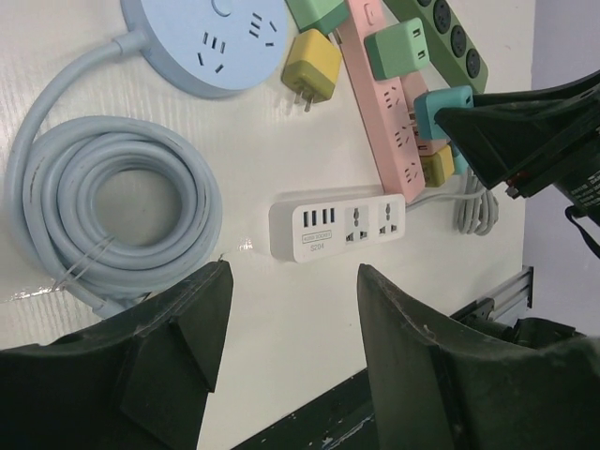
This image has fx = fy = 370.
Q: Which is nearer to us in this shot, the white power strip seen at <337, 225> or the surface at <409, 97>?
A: In the depth comparison of the white power strip seen at <337, 225> and the surface at <409, 97>, the closer one is the white power strip seen at <337, 225>.
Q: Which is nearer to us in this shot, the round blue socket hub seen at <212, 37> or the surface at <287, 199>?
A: In the depth comparison of the round blue socket hub seen at <212, 37> and the surface at <287, 199>, the closer one is the round blue socket hub seen at <212, 37>.
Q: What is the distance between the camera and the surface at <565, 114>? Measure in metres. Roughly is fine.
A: From the viewpoint of this photo, the surface at <565, 114> is 0.24 m away.
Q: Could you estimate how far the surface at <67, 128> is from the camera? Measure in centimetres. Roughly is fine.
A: The surface at <67, 128> is at a depth of 18 cm.
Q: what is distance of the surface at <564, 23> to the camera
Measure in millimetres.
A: In this image, the depth of the surface at <564, 23> is roughly 661 mm.
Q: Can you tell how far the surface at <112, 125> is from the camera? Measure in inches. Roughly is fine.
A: The range from the camera to the surface at <112, 125> is 7 in.
